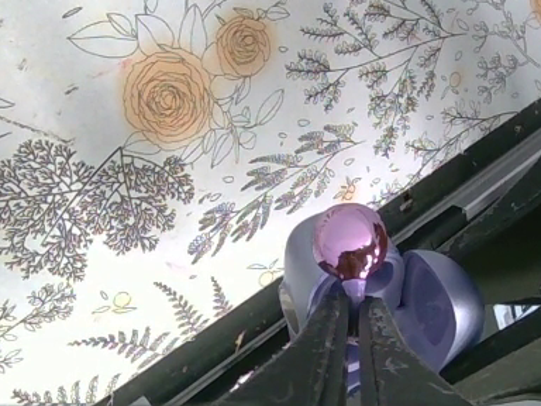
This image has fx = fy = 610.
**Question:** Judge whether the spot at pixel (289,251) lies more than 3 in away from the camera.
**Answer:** Yes

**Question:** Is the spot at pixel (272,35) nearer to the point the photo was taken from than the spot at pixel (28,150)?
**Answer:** No

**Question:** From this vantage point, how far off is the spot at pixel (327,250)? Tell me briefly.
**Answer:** Maybe 5.5 in.

